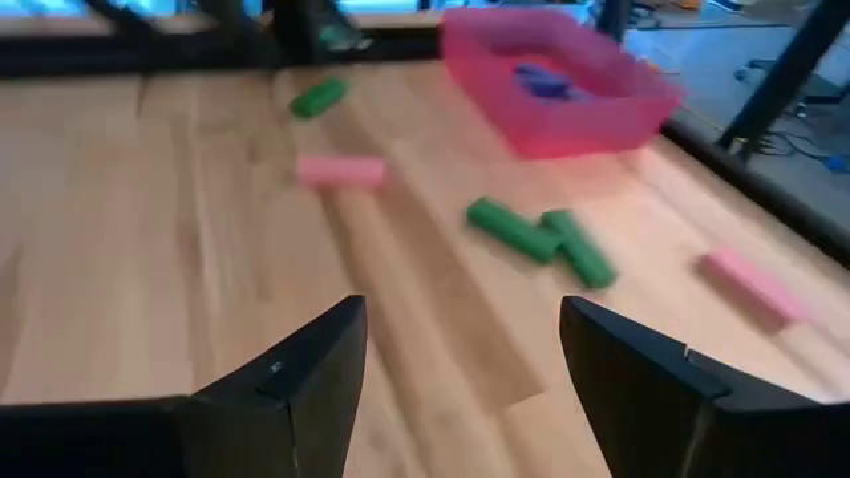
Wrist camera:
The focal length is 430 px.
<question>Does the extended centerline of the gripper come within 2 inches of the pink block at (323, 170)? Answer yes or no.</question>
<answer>No.</answer>
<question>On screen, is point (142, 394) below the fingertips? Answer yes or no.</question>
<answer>Yes.</answer>
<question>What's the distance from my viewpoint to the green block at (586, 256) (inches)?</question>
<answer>Depth: 12.7 inches.</answer>
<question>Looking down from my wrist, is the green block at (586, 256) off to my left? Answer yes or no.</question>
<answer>No.</answer>
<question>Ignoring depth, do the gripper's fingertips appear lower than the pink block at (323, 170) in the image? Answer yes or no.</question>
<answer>Yes.</answer>
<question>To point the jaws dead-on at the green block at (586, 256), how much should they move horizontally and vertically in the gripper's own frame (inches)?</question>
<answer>Move the gripper 4.0 inches right and 2.8 inches down.</answer>
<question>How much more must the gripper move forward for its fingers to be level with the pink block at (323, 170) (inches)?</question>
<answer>Approximately 10.2 inches.</answer>
